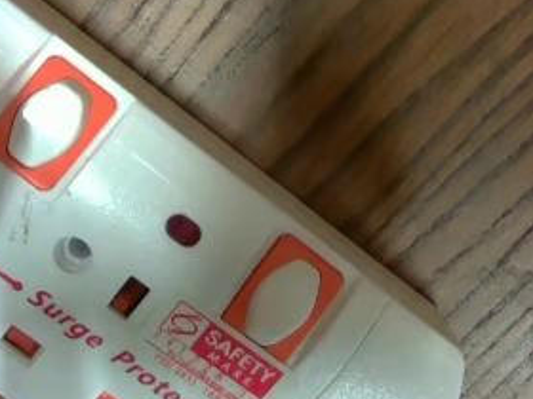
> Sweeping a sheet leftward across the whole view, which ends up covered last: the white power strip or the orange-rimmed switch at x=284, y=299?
The white power strip.
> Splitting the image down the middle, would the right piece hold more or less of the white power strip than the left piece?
Less.
